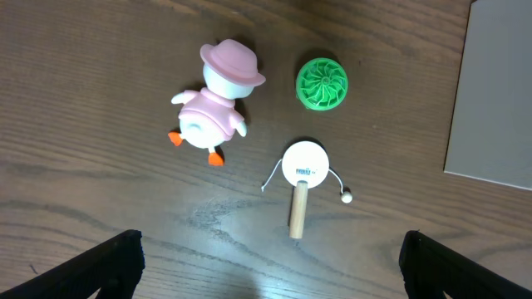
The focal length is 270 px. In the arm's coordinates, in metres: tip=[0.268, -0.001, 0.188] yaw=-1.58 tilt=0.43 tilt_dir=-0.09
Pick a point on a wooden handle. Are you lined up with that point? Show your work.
Wooden handle: pixel (302, 188)
Going straight down, the gripper lands at: (259, 175)
Offset right in the image ~ 0.044 m
Offset up in the image ~ -0.011 m
Image right, in the arm's axes = (cos(yaw), sin(yaw)) = (cos(-1.58), sin(-1.58)) = (-0.009, -1.000)
Image up, in the arm's axes = (-sin(yaw), cos(yaw)) = (1.000, -0.009)
Move = offset right * image right + offset up * image up = 0.044 * (-0.009, -1.000) + (-0.011) * (1.000, -0.009) = (-0.011, -0.044) m
Target = tip + move = (0.268, -0.001) + (-0.011, -0.044) = (0.257, -0.045) m
Distance to move = sqrt((-0.011)**2 + (-0.044)**2) = 0.045 m
Lined up (within 0.02 m)? 0.045 >= 0.02, so no
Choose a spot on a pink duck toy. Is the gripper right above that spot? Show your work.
Pink duck toy: pixel (211, 120)
Going straight down, the gripper lands at: (259, 175)
Offset right in the image ~ -0.046 m
Offset up in the image ~ 0.056 m
Image right, in the arm's axes = (cos(yaw), sin(yaw)) = (cos(-1.58), sin(-1.58)) = (-0.009, -1.000)
Image up, in the arm's axes = (-sin(yaw), cos(yaw)) = (1.000, -0.009)
Move = offset right * image right + offset up * image up = -0.046 * (-0.009, -1.000) + 0.056 * (1.000, -0.009) = (0.056, 0.045) m
Target = tip + move = (0.268, -0.001) + (0.056, 0.045) = (0.324, 0.044) m
Distance to move = sqrt(0.056**2 + 0.045**2) = 0.072 m
Lined up (within 0.02 m)? 0.072 >= 0.02, so no
